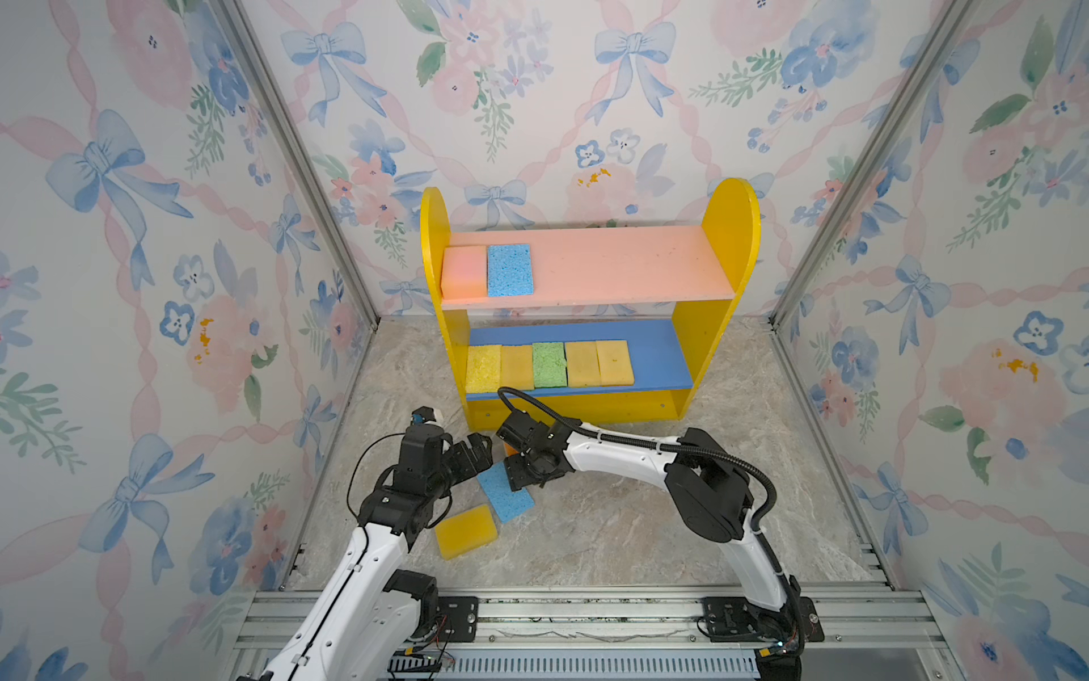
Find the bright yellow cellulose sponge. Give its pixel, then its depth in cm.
(483, 361), 93.1 cm
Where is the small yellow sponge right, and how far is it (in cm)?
(615, 364), 92.3 cm
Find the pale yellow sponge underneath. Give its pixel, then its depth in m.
(583, 367), 0.919 m
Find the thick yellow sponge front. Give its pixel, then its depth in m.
(456, 534), 0.831 m
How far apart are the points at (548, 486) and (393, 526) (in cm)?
42.8
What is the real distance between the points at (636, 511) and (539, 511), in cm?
20.3
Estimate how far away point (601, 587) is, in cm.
80.1
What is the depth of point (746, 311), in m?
1.26
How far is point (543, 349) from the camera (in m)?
0.95
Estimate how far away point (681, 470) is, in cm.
52.5
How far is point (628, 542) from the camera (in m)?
0.85
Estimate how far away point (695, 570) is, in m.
0.81
